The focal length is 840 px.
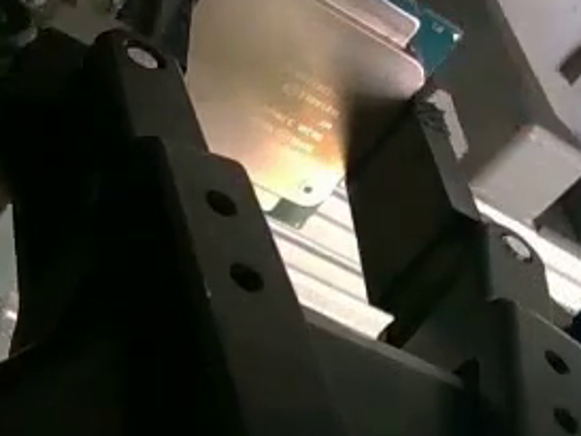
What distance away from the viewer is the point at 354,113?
144mm

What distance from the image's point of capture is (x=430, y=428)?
0.087 m

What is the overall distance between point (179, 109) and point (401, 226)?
46 millimetres

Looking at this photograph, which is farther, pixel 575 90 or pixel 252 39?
pixel 575 90

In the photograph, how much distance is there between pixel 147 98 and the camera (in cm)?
10.4

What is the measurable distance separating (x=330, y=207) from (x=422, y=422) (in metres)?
0.370

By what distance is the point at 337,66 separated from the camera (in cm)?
14.1

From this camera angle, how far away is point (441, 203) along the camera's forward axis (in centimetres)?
12.9

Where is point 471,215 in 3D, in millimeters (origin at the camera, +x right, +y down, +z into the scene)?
(27, -1, 127)

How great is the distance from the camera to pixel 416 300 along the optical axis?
12.7 centimetres

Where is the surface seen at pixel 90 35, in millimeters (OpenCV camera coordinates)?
(-29, -26, 118)

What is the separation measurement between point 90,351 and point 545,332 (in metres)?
0.053

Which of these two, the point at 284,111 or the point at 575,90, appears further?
the point at 575,90

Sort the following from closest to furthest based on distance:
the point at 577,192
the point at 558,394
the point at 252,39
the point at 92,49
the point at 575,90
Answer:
the point at 558,394 → the point at 92,49 → the point at 252,39 → the point at 575,90 → the point at 577,192

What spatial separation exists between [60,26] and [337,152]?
55 millimetres

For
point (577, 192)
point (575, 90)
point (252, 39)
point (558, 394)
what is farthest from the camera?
point (577, 192)

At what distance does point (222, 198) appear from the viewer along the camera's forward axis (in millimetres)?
89

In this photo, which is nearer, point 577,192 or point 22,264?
point 22,264

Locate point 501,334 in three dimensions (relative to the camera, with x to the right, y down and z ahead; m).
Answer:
(0.023, 0.013, 0.097)

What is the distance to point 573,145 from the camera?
0.257 m

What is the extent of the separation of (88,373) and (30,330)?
0.072ft

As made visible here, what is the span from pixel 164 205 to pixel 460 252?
52mm

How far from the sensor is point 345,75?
5.57 inches
